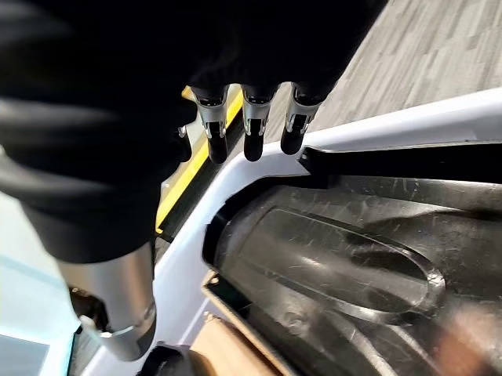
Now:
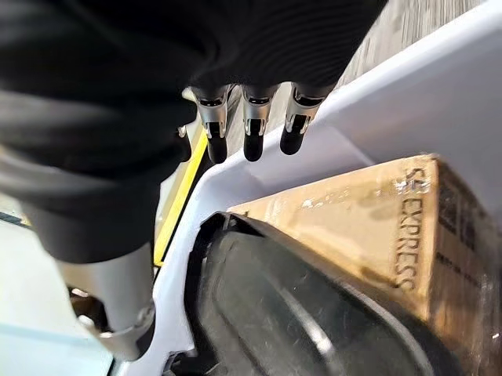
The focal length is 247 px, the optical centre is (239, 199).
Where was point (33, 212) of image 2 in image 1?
on the gripper
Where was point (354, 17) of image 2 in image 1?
on the gripper
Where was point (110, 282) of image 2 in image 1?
on the gripper
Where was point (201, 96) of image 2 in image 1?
on the gripper
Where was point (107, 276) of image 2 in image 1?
on the gripper
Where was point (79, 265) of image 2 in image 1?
on the gripper
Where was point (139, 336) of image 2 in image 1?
on the gripper
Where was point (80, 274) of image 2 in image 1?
on the gripper
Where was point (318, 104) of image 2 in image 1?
on the gripper
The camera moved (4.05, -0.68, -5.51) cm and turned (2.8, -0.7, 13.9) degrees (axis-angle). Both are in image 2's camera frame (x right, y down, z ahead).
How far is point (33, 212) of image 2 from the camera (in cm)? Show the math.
Match in image 1: it moves with the camera, so can't triangulate
Depth ~ 5.4 cm
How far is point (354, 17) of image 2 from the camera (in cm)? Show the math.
Match in image 1: it moves with the camera, so can't triangulate
Depth ~ 6.3 cm
